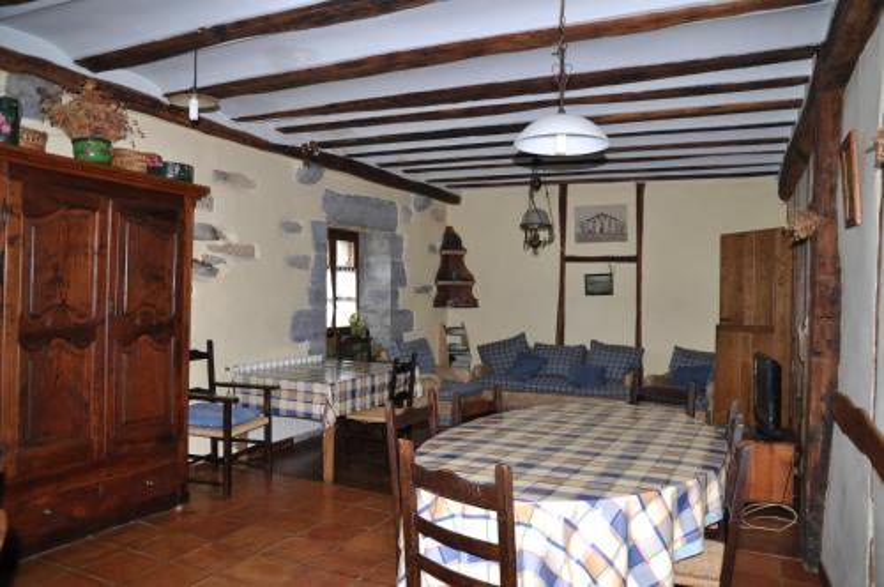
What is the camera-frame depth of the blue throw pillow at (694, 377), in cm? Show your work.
Opposite edges: (670, 375), (711, 375)
True size across the line of sight ≈ 39.6 cm
Apparent size = 711 - 670 = 41 px
Focal length ≈ 690 px
Depth = focal length * true size / apparent size = 690 * 39.6 / 41 = 666.4 cm
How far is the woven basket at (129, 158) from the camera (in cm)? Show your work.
Opposite edges: (111, 159), (147, 165)
True size across the line of sight ≈ 19.4 cm
Apparent size = sqrt((147 - 111)^2 + (165 - 159)^2) = 36 px
Depth = focal length * true size / apparent size = 690 * 19.4 / 36 = 371.8 cm
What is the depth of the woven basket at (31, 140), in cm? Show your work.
Opposite edges: (19, 136), (47, 142)
True size across the line of sight ≈ 13.5 cm
Apparent size = sqrt((47 - 19)^2 + (142 - 136)^2) = 29 px
Depth = focal length * true size / apparent size = 690 * 13.5 / 29 = 321.2 cm
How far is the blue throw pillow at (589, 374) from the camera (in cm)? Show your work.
Opposite edges: (568, 376), (606, 376)
True size across the line of sight ≈ 37.6 cm
Apparent size = 606 - 568 = 38 px
Depth = focal length * true size / apparent size = 690 * 37.6 / 38 = 682.7 cm
